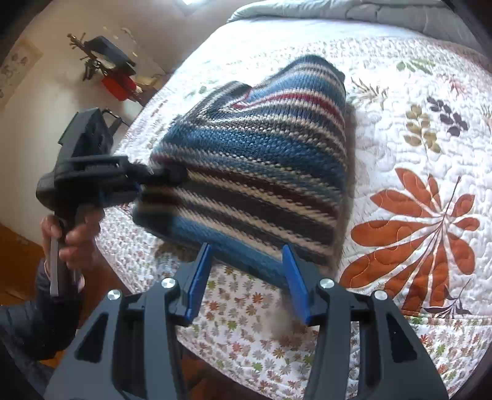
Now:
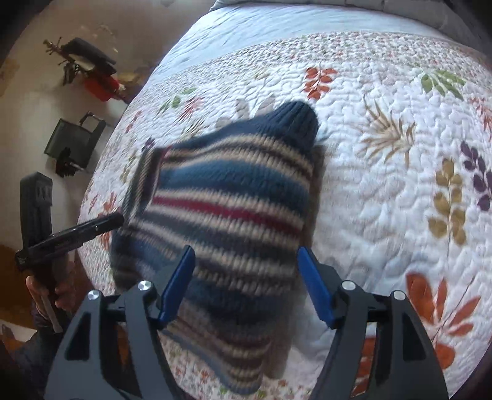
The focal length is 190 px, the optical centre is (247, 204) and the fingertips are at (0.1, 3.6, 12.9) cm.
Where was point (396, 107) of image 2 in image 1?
[375, 80]
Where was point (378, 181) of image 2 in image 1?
[361, 116]
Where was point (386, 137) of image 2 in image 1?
[366, 95]
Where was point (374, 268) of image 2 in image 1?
[367, 164]
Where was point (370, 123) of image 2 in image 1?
[355, 89]
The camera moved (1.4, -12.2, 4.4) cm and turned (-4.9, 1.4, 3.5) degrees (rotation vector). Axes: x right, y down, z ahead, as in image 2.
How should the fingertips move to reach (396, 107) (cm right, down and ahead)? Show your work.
In image 1: (375, 80)
Lens distortion: too large to triangulate
Depth ~ 15.8 cm
Right of the camera ~ 18.6 cm
Down from the camera ~ -12.0 cm
From the fingertips = (right, down, depth) - fingertips = (18.6, -12.0, 15.8) - (0.1, 3.6, 12.9) = (18.5, -15.6, 2.9) cm
Between the fingers? no
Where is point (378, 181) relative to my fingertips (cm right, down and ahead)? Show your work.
In image 1: (361, 116)
Lens distortion: too large to triangulate
Depth ~ 15.1 cm
Right of the camera ~ 12.6 cm
Down from the camera ~ -2.2 cm
From the fingertips = (right, down, depth) - fingertips = (12.6, -2.2, 15.1) - (0.1, 3.6, 12.9) = (12.5, -5.8, 2.2) cm
Between the fingers? no
